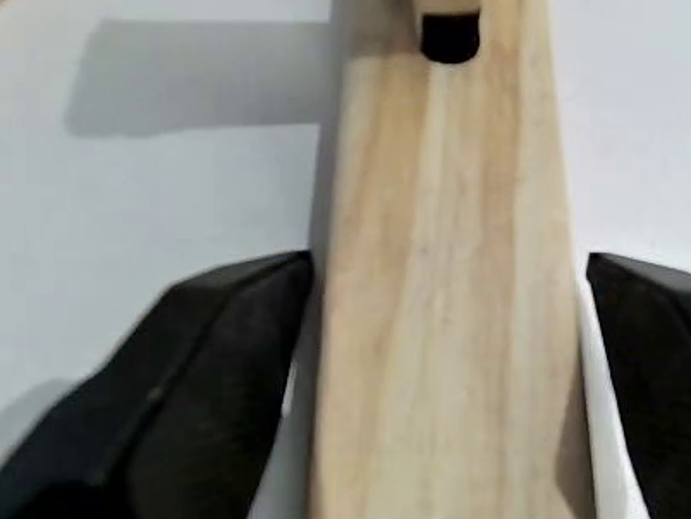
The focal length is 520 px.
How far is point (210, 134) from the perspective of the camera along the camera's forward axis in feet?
0.38

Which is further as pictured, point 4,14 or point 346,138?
point 4,14

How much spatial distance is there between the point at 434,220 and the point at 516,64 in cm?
3.9

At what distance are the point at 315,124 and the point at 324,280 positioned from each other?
36mm

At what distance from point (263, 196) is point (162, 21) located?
52 millimetres

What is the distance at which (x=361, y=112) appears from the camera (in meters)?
0.10

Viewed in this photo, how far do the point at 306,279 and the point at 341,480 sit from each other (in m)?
0.04

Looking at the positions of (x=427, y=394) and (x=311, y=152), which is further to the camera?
(x=311, y=152)

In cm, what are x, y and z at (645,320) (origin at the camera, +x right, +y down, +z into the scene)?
(4.4, 0.9, 7.1)

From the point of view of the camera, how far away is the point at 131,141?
117mm

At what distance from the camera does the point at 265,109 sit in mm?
117

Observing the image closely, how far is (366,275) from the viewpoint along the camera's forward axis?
9.1 centimetres

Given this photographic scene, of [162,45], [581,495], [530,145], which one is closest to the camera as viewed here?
[581,495]

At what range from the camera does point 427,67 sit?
104mm

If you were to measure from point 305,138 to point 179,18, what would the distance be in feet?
0.14

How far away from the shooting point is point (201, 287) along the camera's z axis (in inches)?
3.05

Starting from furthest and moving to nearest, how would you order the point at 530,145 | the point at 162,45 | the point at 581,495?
1. the point at 162,45
2. the point at 530,145
3. the point at 581,495

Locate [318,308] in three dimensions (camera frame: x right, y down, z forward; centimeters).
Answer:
(-0.5, 0.9, 10.3)

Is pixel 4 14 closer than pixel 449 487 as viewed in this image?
No

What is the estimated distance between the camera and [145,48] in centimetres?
12.5

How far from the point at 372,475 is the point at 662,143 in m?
0.09

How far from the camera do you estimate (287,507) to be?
9.0 cm

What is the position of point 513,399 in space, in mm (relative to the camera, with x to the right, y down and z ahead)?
(26, 22, 80)
